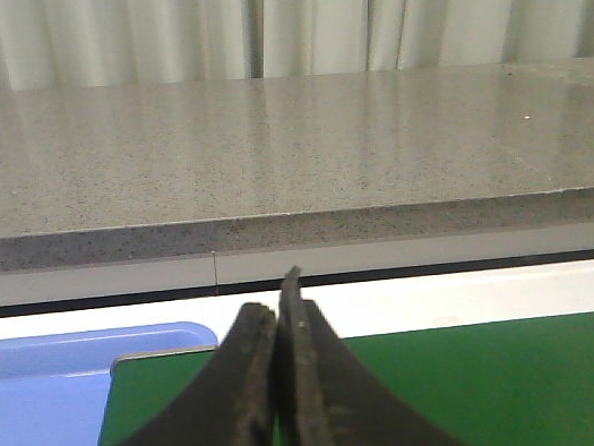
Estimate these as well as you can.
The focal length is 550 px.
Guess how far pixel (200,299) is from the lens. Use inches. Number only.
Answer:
23.9
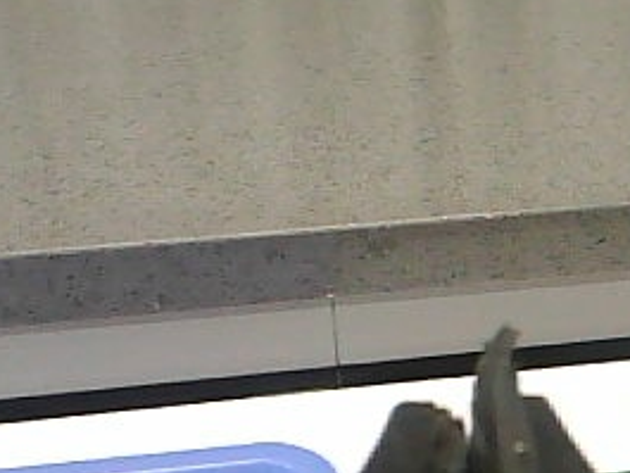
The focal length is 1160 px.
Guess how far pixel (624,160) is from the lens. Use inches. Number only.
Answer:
23.9
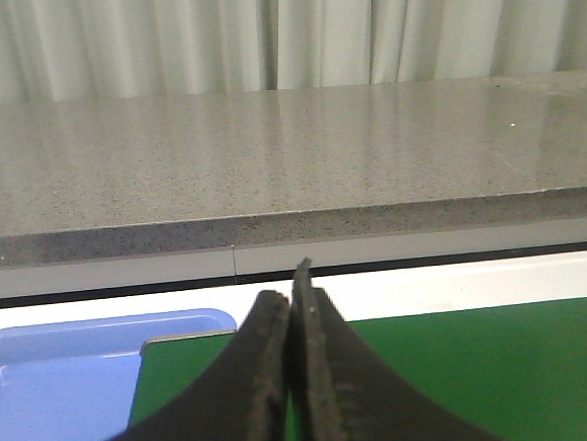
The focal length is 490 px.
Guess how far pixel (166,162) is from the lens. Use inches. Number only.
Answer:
28.9
